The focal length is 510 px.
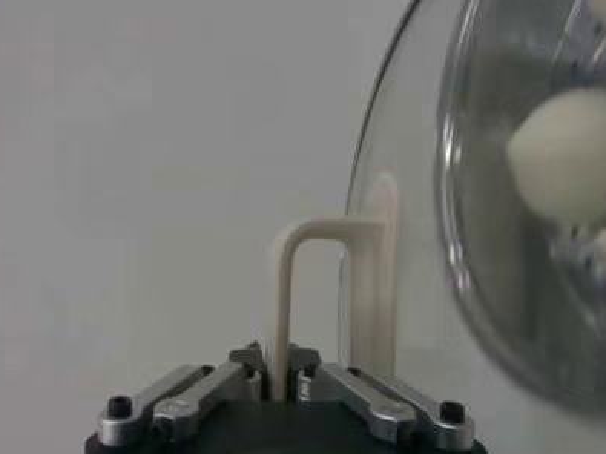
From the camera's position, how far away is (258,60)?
514 millimetres

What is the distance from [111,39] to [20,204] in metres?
0.19

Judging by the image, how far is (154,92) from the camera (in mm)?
505

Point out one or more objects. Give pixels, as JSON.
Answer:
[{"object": "handle", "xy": [329, 301]}]

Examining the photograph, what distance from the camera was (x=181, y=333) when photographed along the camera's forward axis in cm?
49.9

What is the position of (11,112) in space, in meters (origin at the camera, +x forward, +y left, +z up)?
(0.490, 0.300, 0.118)

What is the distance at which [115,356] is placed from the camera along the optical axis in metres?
0.49

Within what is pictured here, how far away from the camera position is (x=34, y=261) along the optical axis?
1.604 feet

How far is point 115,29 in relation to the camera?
1.637ft

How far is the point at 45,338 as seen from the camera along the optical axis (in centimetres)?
48.4

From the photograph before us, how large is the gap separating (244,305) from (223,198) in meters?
0.11

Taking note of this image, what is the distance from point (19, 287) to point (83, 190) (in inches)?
4.65

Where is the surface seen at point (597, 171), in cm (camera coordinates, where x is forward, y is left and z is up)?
(26.5, -14.5, 2.8)

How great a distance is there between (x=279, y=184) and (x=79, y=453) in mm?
335

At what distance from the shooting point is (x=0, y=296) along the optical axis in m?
0.48
